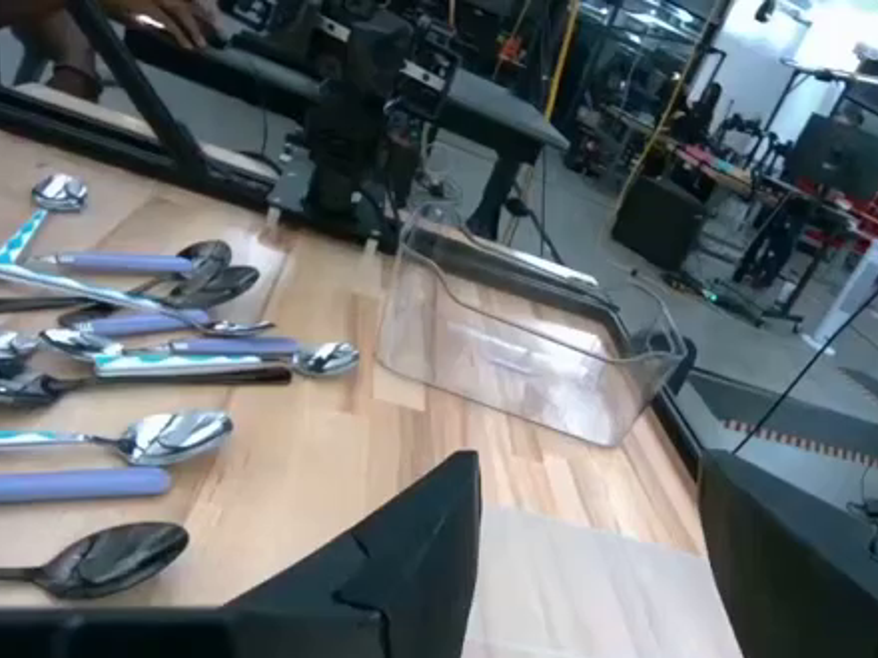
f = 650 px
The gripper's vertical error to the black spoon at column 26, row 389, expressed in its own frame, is 8.0 centimeters down.
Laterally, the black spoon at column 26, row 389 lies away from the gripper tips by 28.7 centimeters left.
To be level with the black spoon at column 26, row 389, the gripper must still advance 22.2 centimeters.
